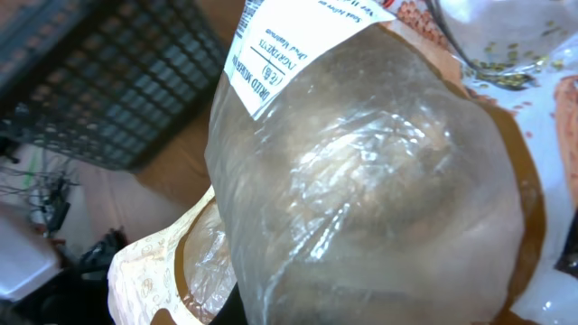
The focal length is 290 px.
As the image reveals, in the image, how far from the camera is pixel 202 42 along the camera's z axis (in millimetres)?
535

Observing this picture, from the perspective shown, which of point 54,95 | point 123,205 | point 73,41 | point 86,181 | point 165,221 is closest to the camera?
point 73,41

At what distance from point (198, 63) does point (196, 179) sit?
22.0 centimetres

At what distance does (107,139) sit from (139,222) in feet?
0.558

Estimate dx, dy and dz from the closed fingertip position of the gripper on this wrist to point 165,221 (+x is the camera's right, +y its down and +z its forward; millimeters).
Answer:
(-223, 77, 447)

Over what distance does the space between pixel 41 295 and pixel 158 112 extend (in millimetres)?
345

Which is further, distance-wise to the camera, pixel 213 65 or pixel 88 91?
pixel 213 65

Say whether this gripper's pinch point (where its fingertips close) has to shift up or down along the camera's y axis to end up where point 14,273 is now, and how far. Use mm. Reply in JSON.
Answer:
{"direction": "down", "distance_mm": 91}

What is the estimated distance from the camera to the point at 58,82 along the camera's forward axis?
0.445 m

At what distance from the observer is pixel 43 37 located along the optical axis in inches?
16.45

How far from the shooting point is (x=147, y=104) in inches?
21.72

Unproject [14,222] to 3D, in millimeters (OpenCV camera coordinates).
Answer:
(-302, 68, 323)

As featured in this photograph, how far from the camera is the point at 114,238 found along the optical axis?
0.563m

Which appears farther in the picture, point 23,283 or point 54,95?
point 54,95

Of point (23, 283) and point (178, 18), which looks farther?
point (178, 18)

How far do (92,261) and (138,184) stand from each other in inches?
6.58

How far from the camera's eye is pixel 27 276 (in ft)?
1.105

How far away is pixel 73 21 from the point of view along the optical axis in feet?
1.336

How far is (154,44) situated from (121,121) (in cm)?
15.8

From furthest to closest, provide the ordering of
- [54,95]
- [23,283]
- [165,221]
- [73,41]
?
[165,221] > [54,95] > [73,41] > [23,283]

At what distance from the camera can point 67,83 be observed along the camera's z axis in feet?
1.482

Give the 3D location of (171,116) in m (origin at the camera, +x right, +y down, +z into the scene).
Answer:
(-0.235, -0.091, 0.597)

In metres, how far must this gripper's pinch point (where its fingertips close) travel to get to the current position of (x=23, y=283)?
0.400

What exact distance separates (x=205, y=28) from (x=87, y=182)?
1.621ft

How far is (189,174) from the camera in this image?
573 millimetres

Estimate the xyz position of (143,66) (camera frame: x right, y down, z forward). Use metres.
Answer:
(-0.247, -0.164, 0.503)
